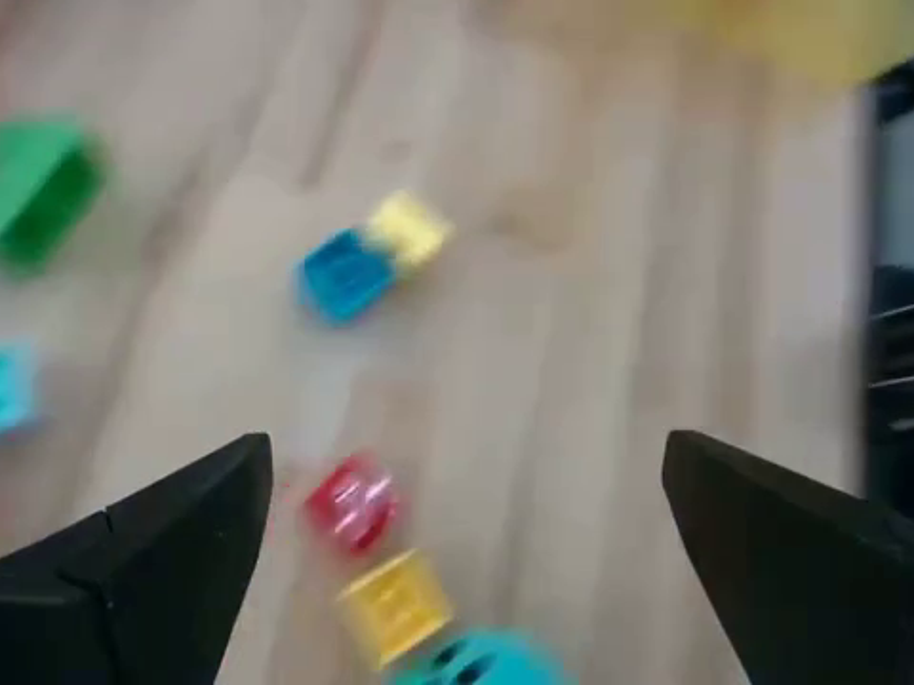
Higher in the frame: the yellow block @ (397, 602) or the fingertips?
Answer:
The fingertips
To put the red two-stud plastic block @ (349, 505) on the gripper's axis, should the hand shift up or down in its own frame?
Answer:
Down
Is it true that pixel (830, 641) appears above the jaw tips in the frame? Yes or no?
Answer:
No
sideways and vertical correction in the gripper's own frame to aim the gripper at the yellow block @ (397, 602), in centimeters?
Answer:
Left by 1.8 centimeters, down by 12.6 centimeters
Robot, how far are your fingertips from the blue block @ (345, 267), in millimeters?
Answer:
184 millimeters
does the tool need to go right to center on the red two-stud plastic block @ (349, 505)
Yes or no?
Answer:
No
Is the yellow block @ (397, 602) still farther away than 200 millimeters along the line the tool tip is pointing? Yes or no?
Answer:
No
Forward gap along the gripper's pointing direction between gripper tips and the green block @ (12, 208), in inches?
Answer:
5.9 inches
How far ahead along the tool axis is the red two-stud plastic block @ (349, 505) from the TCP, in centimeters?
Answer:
12.2 centimeters
